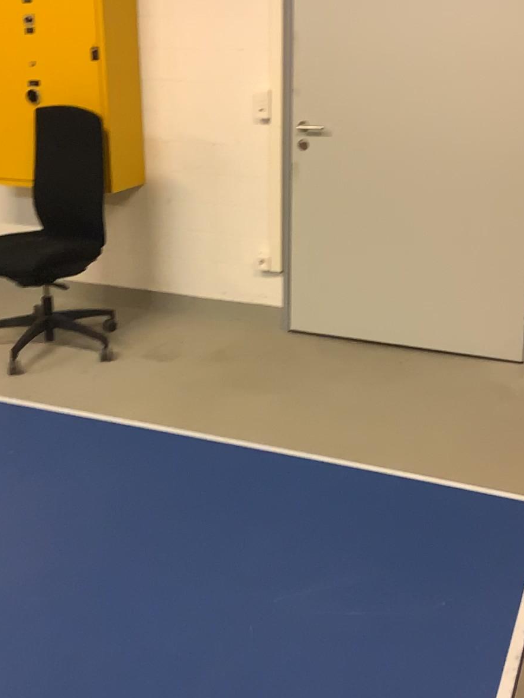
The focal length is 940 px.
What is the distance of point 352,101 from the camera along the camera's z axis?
4138mm

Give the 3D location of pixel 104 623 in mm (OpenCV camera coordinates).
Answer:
(-205, 356, 1268)

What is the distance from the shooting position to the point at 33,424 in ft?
6.01

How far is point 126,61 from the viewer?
449 centimetres

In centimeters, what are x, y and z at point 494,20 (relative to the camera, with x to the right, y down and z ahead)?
(97, -136, 380)

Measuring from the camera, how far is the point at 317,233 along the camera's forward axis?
14.5 feet

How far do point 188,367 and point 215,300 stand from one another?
2.16 ft

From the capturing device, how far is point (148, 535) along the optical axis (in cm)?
147

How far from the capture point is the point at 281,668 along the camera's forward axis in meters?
1.18

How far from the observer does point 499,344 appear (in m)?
4.24

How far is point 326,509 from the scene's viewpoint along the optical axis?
1.54 metres

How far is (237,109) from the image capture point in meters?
4.40

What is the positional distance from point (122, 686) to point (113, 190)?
385cm

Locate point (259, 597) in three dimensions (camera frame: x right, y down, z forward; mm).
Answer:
(-3, 336, 1317)

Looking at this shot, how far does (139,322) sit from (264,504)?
10.7 ft
